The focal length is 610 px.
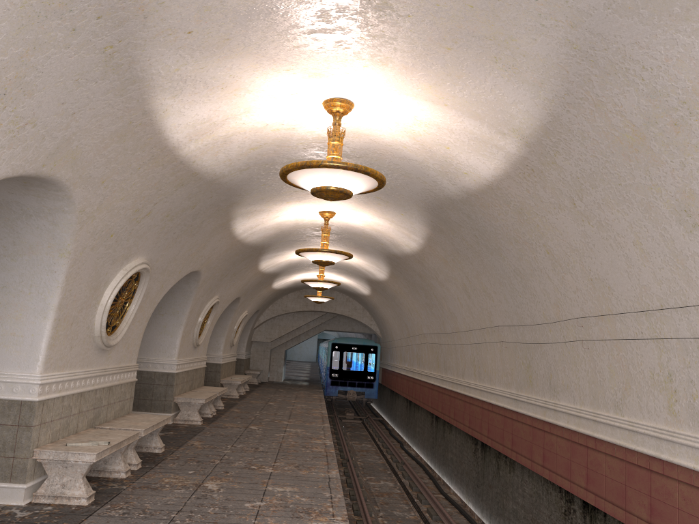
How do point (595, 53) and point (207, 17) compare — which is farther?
point (207, 17)

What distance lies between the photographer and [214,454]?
29.3 feet

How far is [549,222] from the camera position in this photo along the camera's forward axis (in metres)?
5.97

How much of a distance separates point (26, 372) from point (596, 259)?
5563 mm

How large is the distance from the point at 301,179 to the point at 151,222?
2509 mm

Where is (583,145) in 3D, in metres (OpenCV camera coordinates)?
(1.79, -0.89, 4.61)

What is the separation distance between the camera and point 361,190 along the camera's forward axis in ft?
18.7

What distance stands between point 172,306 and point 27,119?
321 inches

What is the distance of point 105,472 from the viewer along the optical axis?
23.3ft

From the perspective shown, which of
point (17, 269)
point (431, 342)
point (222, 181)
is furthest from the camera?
point (431, 342)

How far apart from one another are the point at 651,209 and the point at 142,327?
23.7 ft

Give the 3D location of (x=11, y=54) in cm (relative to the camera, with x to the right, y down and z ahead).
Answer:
(-191, -117, 342)

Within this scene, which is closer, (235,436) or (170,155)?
(170,155)

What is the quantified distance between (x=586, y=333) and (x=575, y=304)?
1.02ft

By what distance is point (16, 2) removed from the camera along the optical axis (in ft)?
10.3

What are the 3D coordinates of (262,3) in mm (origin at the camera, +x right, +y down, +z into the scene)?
(-582, -1732, 4048)

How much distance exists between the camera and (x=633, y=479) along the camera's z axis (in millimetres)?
5405

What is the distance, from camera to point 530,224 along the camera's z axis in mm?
6365

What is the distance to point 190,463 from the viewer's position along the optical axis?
322 inches

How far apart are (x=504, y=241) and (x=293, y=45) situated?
3.77 m

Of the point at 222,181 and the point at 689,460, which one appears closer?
the point at 689,460

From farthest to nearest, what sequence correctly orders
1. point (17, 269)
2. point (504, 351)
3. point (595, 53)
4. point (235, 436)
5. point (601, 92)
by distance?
point (235, 436) > point (504, 351) > point (17, 269) > point (601, 92) > point (595, 53)

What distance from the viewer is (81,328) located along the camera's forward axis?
6785mm
